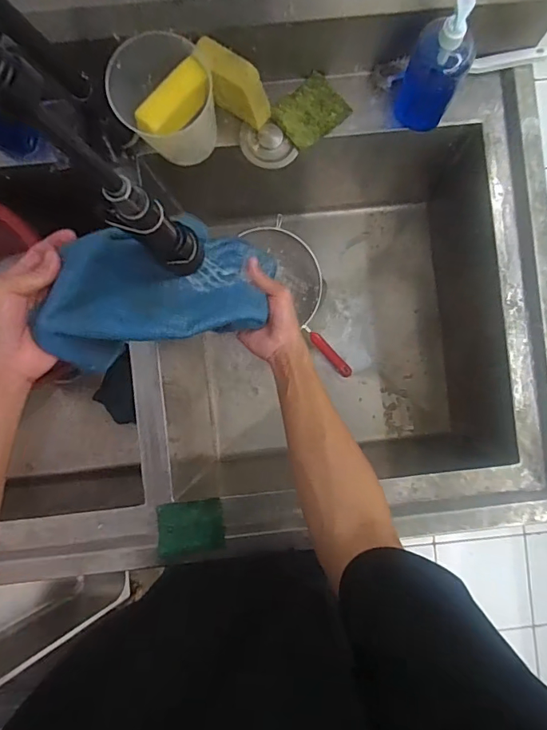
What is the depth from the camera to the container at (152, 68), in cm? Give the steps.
Edge pixels: (169, 31), (169, 162)
Physical size across the view ≈ 16.8 cm
Size in pixels = 162 - 31 = 131 px
Focal length ≈ 460 px
Depth = focal length * physical size / size in pixels = 460 * 16.8 / 131 = 59.0 cm
